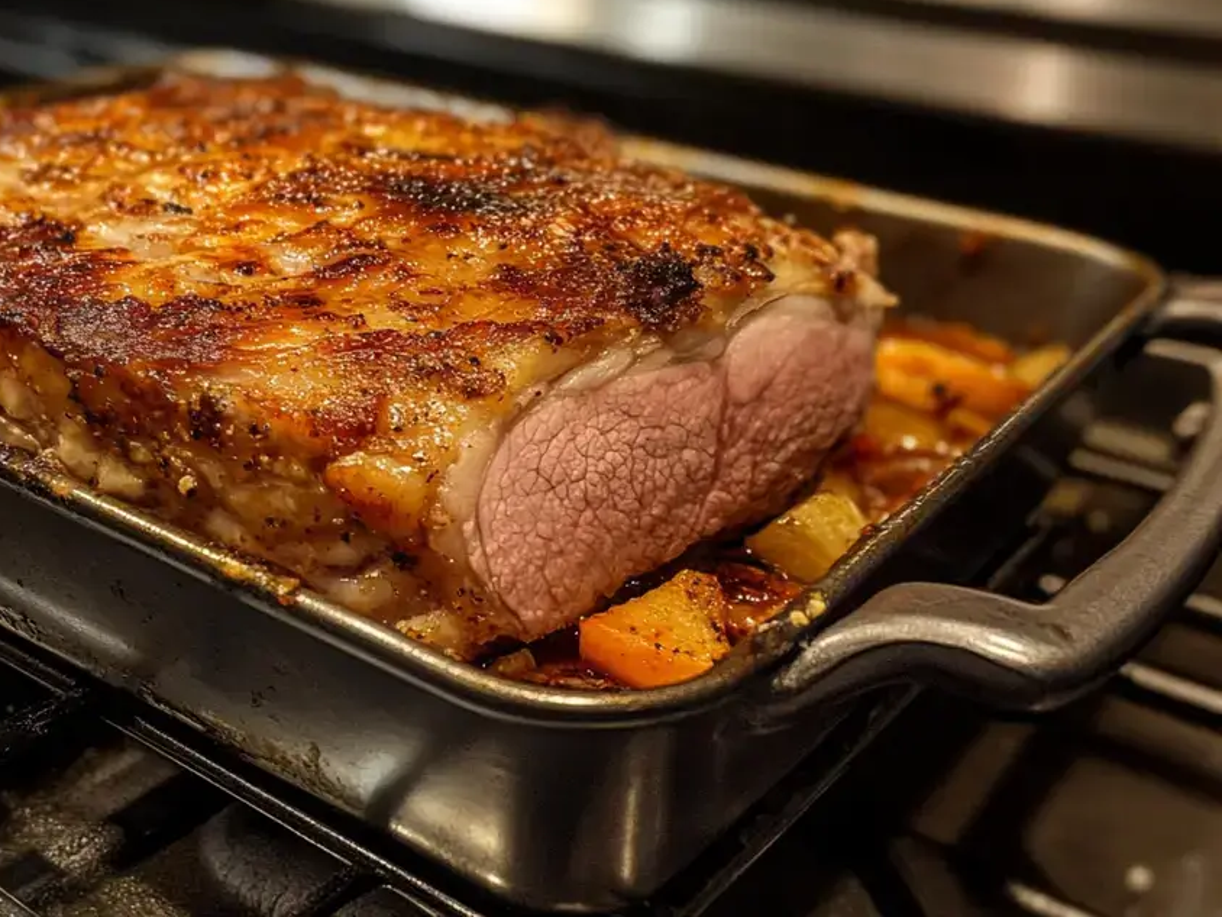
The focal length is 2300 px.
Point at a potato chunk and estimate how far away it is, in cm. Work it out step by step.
Location: (811, 536)
Edge pixels: (763, 559), (860, 510)
Size in the image = √((860 − 763)² + (559 − 510)²) = 109 px
True size ≈ 2.5 cm
Depth = focal length × true size ÷ size in the image = 2300 × 2.5 ÷ 109 = 52.8 cm
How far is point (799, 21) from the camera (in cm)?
76.6
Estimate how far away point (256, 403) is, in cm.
46.5
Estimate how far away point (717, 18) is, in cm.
79.0
